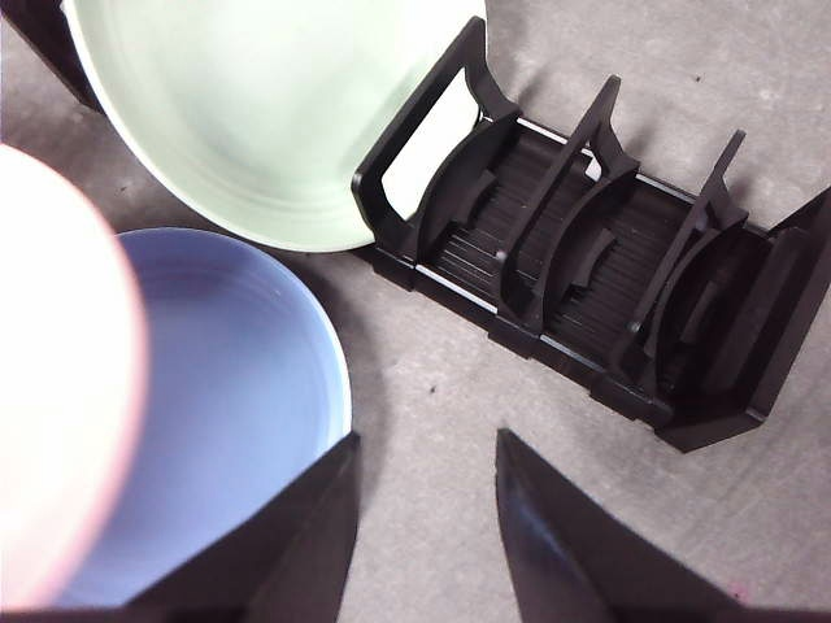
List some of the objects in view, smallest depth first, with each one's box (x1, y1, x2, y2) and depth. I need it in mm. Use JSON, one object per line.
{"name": "pale pink plate", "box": [0, 145, 147, 609], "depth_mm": 218}
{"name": "light green plate", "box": [64, 0, 484, 252], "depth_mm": 269}
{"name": "black plastic part", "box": [353, 18, 831, 452], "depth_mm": 281}
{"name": "blue plate", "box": [57, 228, 351, 606], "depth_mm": 297}
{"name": "black plastic part", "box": [0, 0, 103, 112], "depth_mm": 302}

